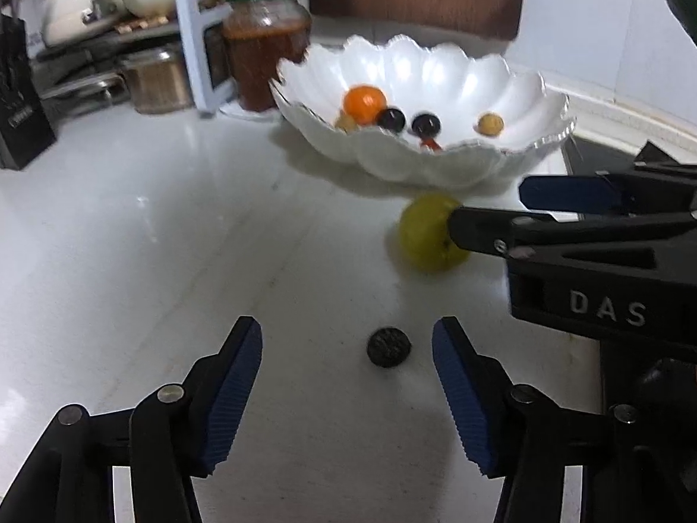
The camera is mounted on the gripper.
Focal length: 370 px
viewer distance to the white scalloped bowl (mm)	414
estimated width of the small dark round fruit at (388,347) (mm)	22
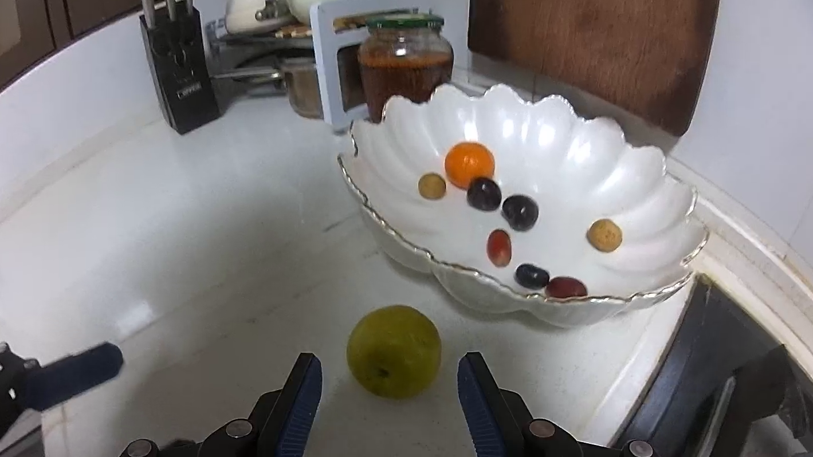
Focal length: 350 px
viewer distance to the yellow-green fruit at (395,346) (mm)	161
estimated width of the yellow-green fruit at (395,346) (mm)	46
